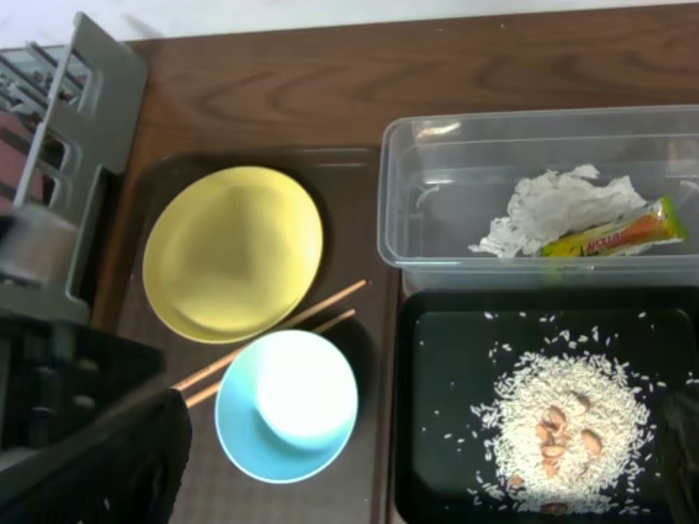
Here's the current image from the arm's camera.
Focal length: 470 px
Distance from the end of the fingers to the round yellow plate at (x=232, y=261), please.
43.3 centimetres
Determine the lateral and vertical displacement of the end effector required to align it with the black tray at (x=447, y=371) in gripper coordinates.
2.6 centimetres to the right, 19.6 centimetres down
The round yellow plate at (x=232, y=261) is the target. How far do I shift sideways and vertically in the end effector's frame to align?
19.2 centimetres to the left, 13.1 centimetres down
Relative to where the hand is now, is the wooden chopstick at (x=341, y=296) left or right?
Left
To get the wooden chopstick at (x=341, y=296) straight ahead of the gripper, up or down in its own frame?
Down
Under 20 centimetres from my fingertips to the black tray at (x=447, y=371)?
No
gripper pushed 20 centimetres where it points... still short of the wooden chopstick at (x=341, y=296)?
Yes
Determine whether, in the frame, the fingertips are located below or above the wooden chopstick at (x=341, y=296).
Below
